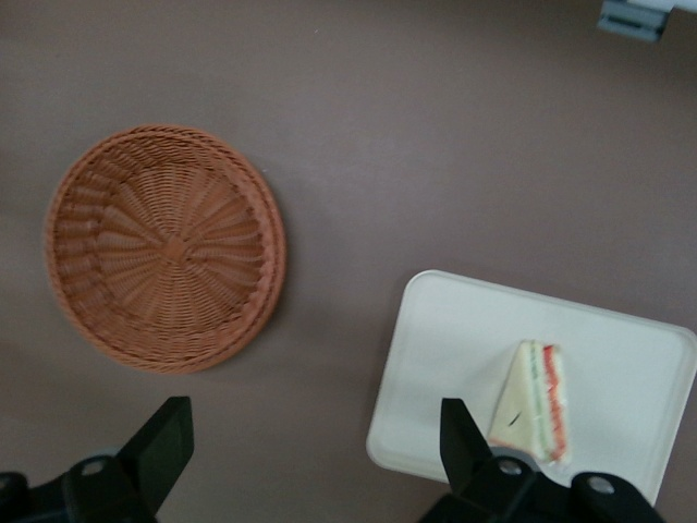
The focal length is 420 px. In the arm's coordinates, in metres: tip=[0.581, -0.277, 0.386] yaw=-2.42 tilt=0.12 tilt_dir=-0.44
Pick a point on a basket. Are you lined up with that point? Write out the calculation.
Basket: pixel (166, 240)
Going straight down, the gripper lands at: (354, 290)
Gap right in the image: about -0.237 m
Gap up in the image: about 0.066 m
Image right, in the arm's axes = (cos(yaw), sin(yaw)) = (cos(-2.42), sin(-2.42)) = (-0.751, -0.661)
Image up, in the arm's axes = (-sin(yaw), cos(yaw)) = (0.661, -0.751)
Move = gap right * image right + gap up * image up = -0.237 * (-0.751, -0.661) + 0.066 * (0.661, -0.751) = (0.222, 0.107) m
Target = tip + move = (0.581, -0.277) + (0.222, 0.107) = (0.803, -0.170) m
Length of the move = sqrt(0.222^2 + 0.107^2) = 0.246 m
Lined up (within 0.02 m)? 0.246 >= 0.02, so no
